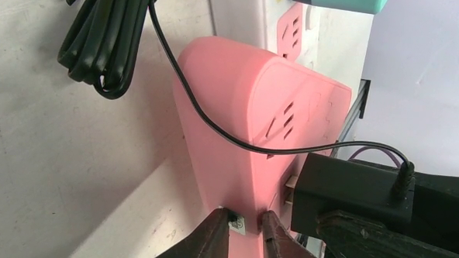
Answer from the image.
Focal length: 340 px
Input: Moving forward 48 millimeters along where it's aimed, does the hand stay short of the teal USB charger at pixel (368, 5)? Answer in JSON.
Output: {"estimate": true}
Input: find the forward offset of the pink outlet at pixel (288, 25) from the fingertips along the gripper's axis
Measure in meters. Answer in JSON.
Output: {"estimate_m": 0.091}
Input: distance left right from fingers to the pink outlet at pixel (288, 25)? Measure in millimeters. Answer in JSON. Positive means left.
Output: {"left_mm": -21}
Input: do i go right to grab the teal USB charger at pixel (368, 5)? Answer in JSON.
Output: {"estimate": true}
